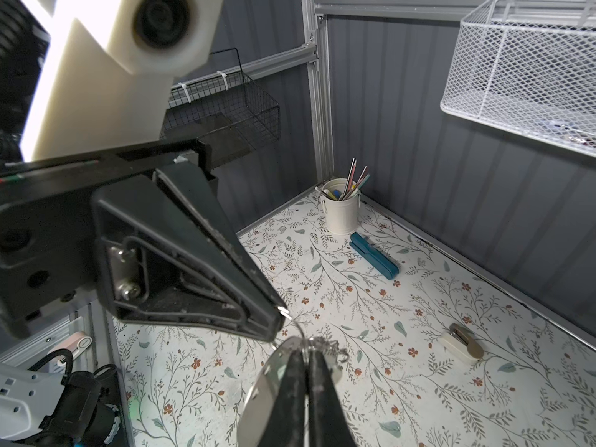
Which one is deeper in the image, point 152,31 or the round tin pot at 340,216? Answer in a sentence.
Checking the round tin pot at 340,216 against point 152,31, the farther from the camera turns out to be the round tin pot at 340,216.
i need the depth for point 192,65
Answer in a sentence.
Relative to the camera, point 192,65 sits at a depth of 4.0 inches.
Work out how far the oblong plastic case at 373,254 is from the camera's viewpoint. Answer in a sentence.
In this image, the depth of the oblong plastic case at 373,254 is roughly 24.3 inches.
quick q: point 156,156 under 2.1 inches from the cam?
Nope.
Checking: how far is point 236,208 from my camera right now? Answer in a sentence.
The image puts point 236,208 at a depth of 31.7 inches.
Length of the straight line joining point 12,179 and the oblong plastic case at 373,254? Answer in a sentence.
As the crow flies, point 12,179 to the oblong plastic case at 373,254 is 23.7 inches.
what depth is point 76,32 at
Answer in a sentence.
Measured from the camera, point 76,32 is 3.1 inches away.
